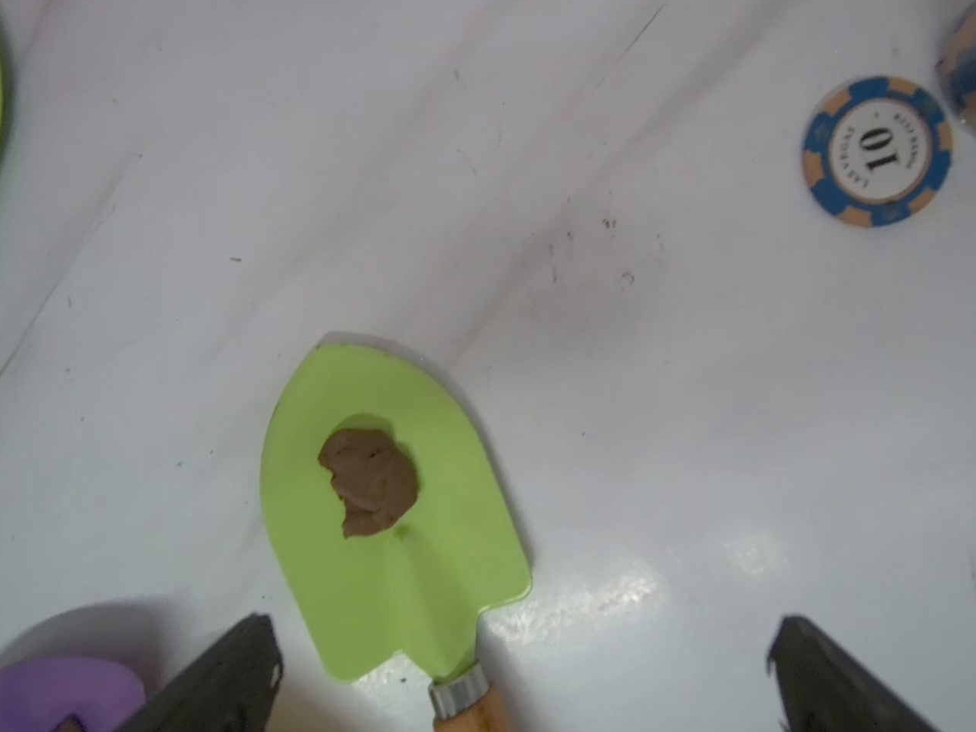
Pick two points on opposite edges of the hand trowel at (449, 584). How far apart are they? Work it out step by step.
Physical size ≈ 7.3 cm
Edge pixels: (312, 639), (524, 555)
Apparent size = √((524 - 312)² + (639 - 555)²) = 228 px
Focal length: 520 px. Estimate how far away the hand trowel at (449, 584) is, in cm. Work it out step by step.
Depth = focal length · physical size / apparent size = 520 · 7.3 / 228 = 16.6 cm
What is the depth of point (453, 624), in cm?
16.6
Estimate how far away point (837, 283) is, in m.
0.16
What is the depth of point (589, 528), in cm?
16.7
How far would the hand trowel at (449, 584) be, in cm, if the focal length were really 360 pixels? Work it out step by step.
Depth = focal length · physical size / apparent size = 360 · 7.3 / 228 = 11.5 cm
